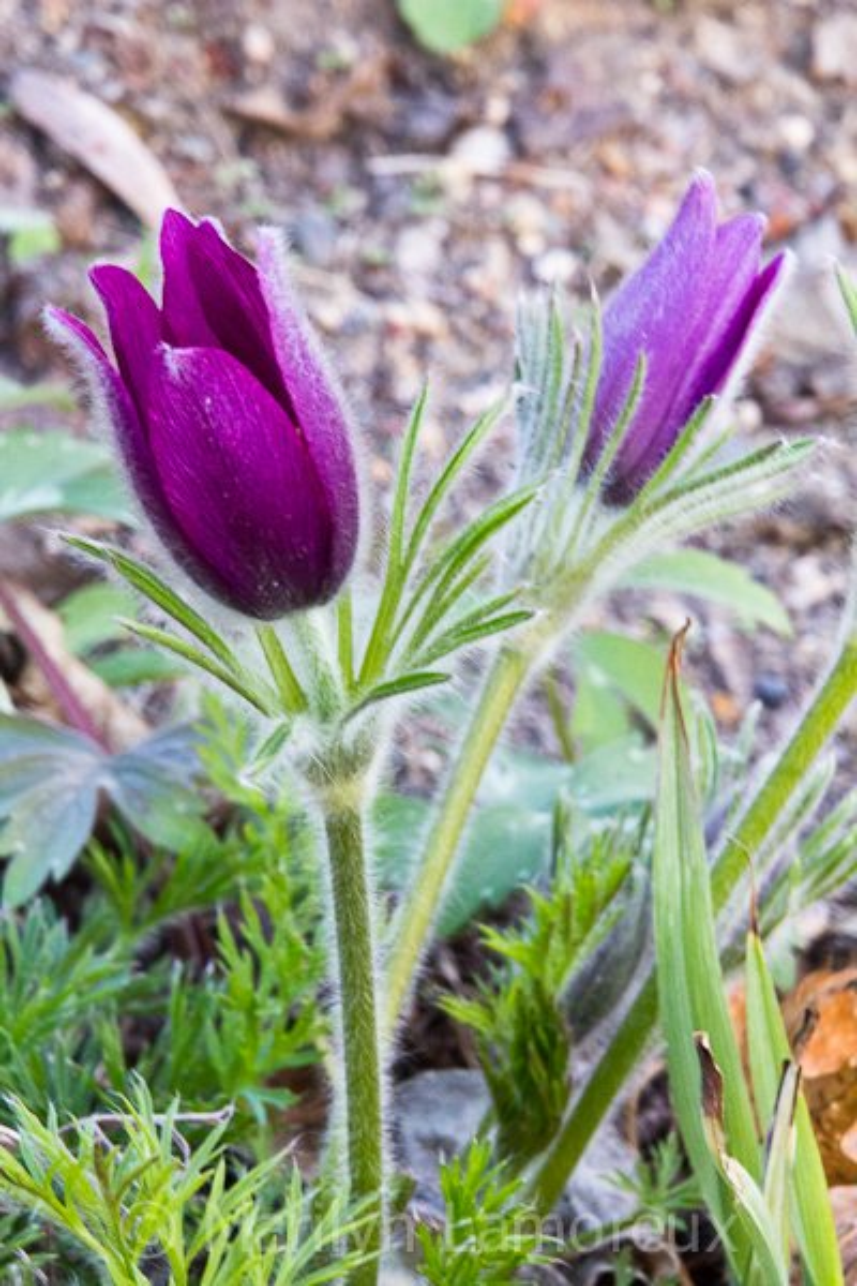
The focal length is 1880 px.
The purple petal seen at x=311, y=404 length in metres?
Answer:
about 0.039 metres
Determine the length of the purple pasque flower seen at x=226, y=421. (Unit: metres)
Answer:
about 0.046 metres
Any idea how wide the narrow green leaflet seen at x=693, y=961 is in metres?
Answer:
about 0.007 metres
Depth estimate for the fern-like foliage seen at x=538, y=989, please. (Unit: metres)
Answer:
about 0.259 metres
